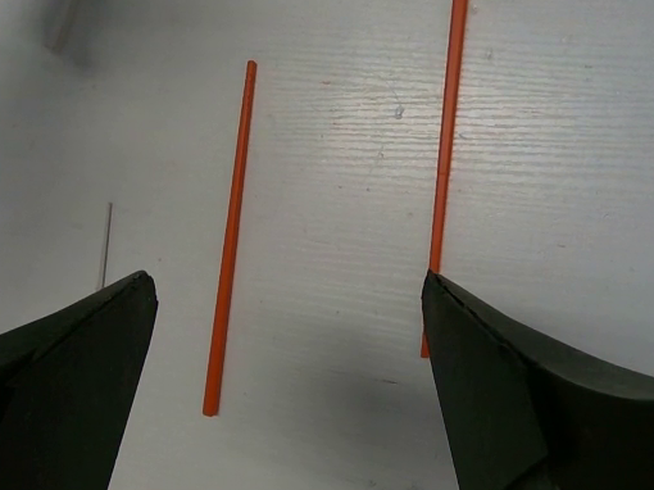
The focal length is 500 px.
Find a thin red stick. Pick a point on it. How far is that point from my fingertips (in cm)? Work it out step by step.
Where the fingertips would meet: pixel (288, 285), depth ≈ 14.9 cm
Thin red stick: pixel (234, 218), depth ≈ 26.4 cm
Forward = object depth - fingertip depth = 26.4 - 14.9 = 11.5 cm
Right of the fingertips ≈ -3.3 cm
Down from the fingertips ≈ -2.2 cm
Distance = √(forward² + right² + down²) = √(11.5² + (-3.3)² + (-2.2)²) = 12.2 cm
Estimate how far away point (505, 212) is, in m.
0.22
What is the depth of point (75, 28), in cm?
29.8
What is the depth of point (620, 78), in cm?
21.0
